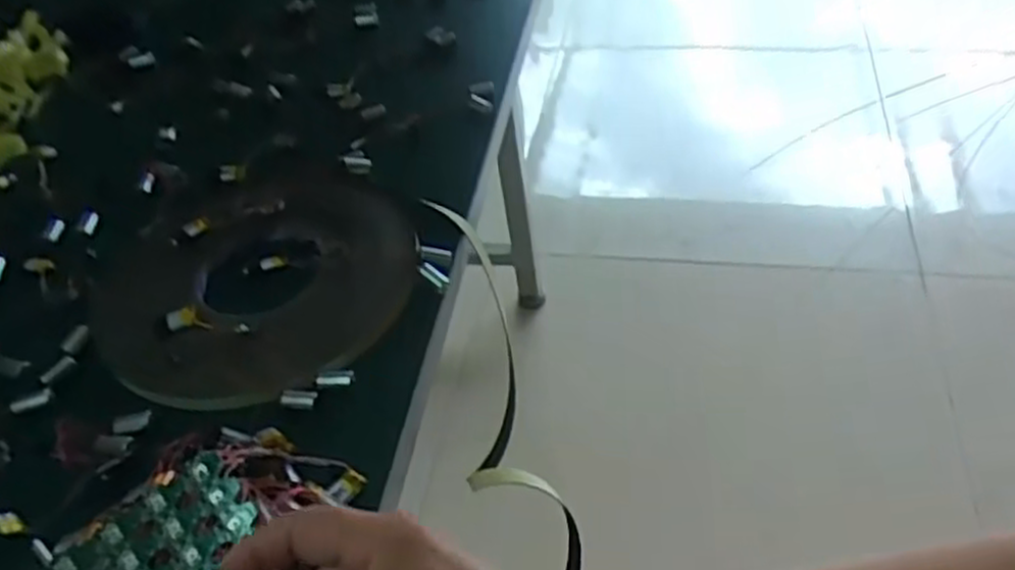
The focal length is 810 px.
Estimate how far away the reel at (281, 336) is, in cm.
50.8
